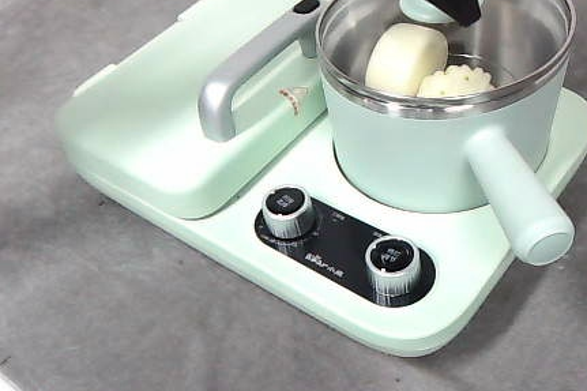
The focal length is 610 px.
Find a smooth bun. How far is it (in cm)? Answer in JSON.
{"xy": [405, 56], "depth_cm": 40.6}
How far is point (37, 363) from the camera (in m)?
0.45
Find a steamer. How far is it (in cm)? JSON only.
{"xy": [439, 149], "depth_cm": 36.1}
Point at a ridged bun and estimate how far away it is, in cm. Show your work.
Position in the image: (459, 81)
Opposite edges: (420, 84), (491, 78)
Size in the image = sqrt((491 - 420)**2 + (84 - 78)**2) = 71 px
True size ~ 4.5 cm
Depth = focal length * true size / size in the image = 610 * 4.5 / 71 = 38.7 cm
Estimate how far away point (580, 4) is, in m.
0.62
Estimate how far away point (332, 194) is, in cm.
43.3
